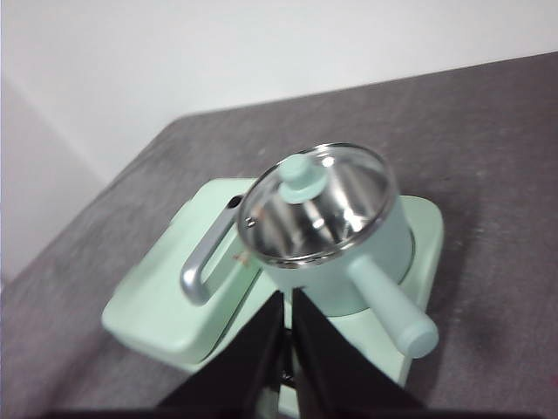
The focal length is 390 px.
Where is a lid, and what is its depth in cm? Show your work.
Location: (324, 198)
Edges: (247, 246), (384, 162)
Size in the image = sqrt((384 - 247)^2 + (246 - 162)^2) = 161 px
Actual size ≈ 14.7 cm
Depth = focal length * actual size / size in the image = 390 * 14.7 / 161 = 35.6 cm
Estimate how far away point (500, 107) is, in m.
0.57
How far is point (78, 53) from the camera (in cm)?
107.0
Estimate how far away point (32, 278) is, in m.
0.78
